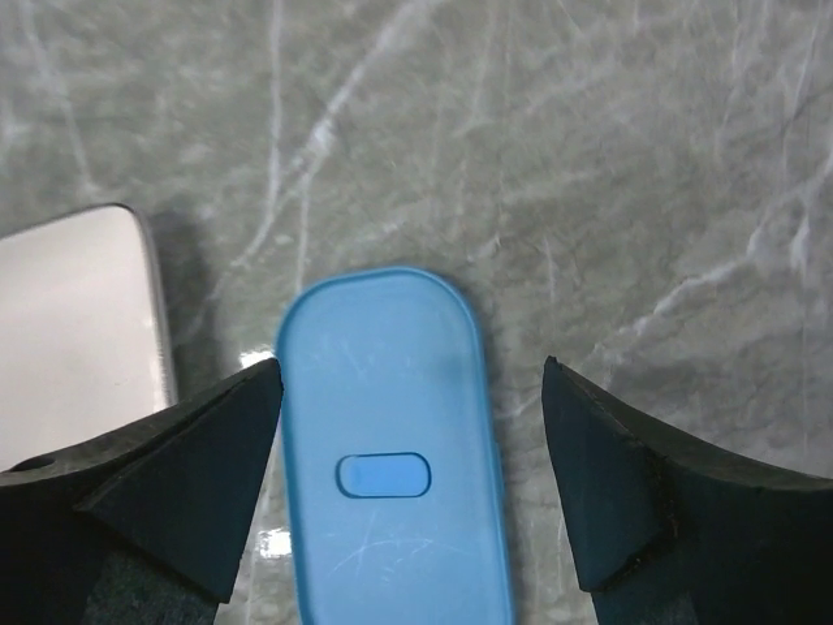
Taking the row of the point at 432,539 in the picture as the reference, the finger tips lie above it.
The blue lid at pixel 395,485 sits 0.102 meters from the gripper's fingertips.
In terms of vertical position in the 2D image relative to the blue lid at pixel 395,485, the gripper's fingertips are further up.
